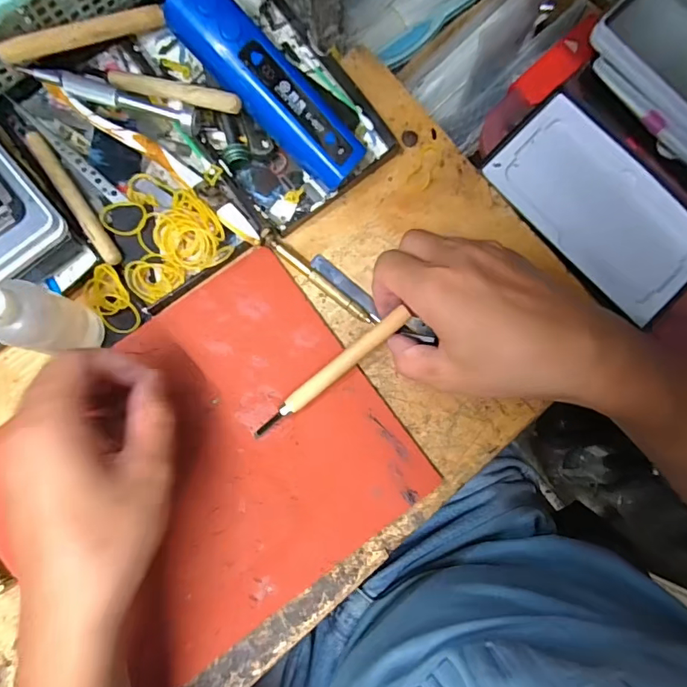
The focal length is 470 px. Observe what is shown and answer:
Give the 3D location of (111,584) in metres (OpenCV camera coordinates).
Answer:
(-0.106, 0.111, 0.213)

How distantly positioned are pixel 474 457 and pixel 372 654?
175 millimetres

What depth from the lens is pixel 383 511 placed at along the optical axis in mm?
310

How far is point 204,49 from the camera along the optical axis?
29.7 cm

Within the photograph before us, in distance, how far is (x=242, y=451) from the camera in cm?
31.3

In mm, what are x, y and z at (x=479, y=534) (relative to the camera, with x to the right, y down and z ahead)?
(132, 186, 434)

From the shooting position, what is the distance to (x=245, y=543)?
301mm

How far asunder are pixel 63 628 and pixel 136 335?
0.177 meters

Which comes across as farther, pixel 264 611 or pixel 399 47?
pixel 399 47

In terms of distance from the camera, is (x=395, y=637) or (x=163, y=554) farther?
(x=395, y=637)

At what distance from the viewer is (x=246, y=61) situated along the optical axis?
0.969 ft

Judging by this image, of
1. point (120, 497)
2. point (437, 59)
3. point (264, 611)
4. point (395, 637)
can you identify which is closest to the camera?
point (120, 497)

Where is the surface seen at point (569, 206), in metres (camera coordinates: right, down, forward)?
(0.170, -0.101, 0.360)

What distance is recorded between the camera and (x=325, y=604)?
0.300 metres

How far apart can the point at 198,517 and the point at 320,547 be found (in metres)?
0.082

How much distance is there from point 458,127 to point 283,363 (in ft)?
0.916

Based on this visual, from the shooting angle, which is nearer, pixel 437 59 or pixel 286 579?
pixel 286 579

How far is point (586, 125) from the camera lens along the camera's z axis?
36.3 cm

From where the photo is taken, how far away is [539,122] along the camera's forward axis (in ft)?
1.204

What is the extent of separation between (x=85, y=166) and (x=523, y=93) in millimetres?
327

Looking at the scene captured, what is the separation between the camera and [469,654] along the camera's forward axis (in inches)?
11.05

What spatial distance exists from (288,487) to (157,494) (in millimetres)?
95

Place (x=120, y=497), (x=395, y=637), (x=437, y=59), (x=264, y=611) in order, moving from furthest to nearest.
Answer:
(x=437, y=59)
(x=395, y=637)
(x=264, y=611)
(x=120, y=497)
